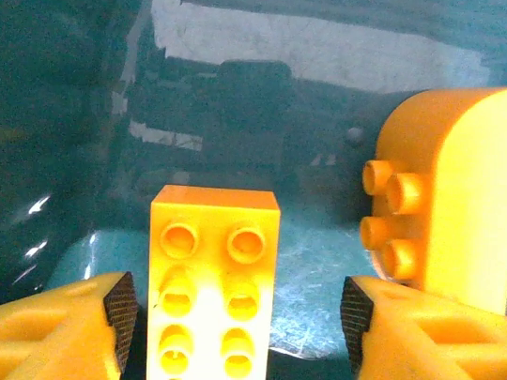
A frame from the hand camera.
If the gripper were directly over the rounded yellow-orange block near x=453, y=202 but should be over the yellow-orange brick near x=214, y=277, which way should it shift to correct the error, right or left?
A) left
B) right
A) left
If a person described the yellow-orange brick near x=214, y=277 as being to the left of the rounded yellow-orange block near x=453, y=202 here, did they make an error?
A) no
B) yes
A) no
In top-left-origin pixel coordinates, is the y of the yellow-orange brick near x=214, y=277 minus the y of the rounded yellow-orange block near x=453, y=202 negative or positive?
A) positive
B) negative
A) positive
